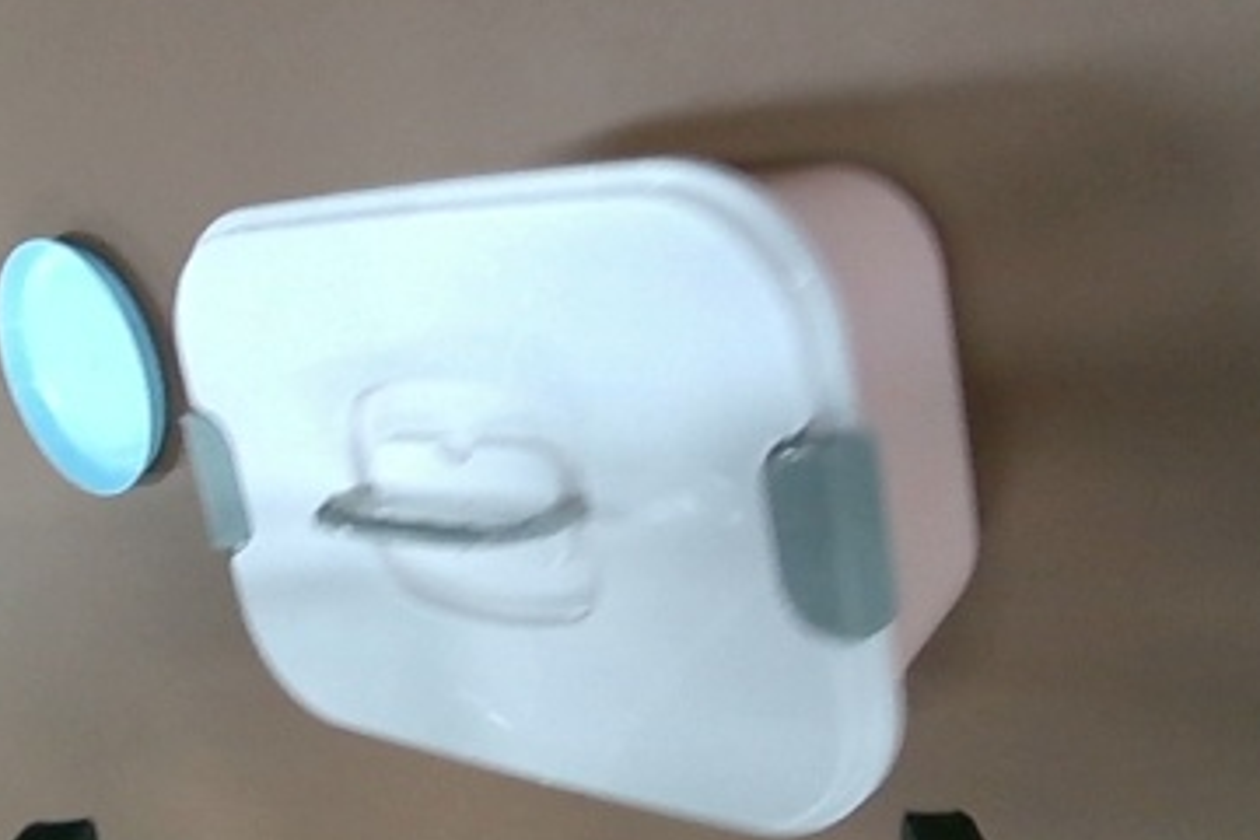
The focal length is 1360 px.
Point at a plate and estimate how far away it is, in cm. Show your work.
Location: (82, 369)
Endpoints: (40, 241), (124, 493)
Size in pixels = √((124 − 40)² + (493 − 241)²) = 266 px
Physical size ≈ 18.4 cm
Depth = focal length × physical size ÷ size in pixels = 1360 × 18.4 ÷ 266 = 94.1 cm
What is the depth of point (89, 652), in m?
1.086
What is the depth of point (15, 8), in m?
0.891
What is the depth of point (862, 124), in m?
0.539
